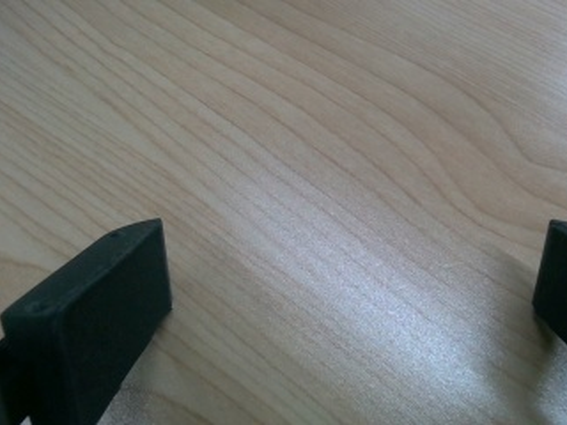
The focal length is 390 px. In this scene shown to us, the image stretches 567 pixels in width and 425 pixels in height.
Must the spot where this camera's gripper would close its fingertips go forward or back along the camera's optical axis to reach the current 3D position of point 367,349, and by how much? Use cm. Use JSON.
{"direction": "back", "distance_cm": 2.0}

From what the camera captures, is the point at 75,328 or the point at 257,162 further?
the point at 257,162

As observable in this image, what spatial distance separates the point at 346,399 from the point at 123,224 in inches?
2.99

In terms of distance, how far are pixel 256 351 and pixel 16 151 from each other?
0.10 meters

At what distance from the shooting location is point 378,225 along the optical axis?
10.6cm

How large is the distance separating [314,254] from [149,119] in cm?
7.1

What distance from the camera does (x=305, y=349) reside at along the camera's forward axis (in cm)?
9.3

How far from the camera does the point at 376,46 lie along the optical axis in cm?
13.6

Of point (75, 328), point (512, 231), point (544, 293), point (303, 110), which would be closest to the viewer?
point (75, 328)

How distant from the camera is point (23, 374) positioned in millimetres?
58

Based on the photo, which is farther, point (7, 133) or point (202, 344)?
point (7, 133)

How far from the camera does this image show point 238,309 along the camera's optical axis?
3.90 inches

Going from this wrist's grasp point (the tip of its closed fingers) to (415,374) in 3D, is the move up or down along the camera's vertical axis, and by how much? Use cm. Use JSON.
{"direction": "down", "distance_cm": 3.2}

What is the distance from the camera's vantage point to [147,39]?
0.15m

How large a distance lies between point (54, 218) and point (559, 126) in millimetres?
156

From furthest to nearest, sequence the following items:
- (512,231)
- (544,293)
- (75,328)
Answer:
(512,231)
(544,293)
(75,328)

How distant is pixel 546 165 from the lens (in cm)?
10.9

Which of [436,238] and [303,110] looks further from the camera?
[303,110]

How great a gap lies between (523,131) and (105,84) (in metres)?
0.14

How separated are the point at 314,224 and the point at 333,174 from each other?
0.02m

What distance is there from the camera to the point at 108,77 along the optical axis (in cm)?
13.9

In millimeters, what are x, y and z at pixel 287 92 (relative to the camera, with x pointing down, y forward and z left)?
(-40, 130, -2)

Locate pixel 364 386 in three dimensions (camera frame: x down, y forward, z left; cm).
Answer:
(4.1, 8.8, -1.9)

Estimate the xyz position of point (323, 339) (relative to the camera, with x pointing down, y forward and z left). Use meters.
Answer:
(0.031, 0.094, -0.010)

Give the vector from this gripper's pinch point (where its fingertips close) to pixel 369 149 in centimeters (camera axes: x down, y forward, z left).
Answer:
(-2.6, 0.6, -0.8)

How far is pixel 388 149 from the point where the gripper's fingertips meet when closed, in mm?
30

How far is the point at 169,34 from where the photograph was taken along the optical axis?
147 millimetres
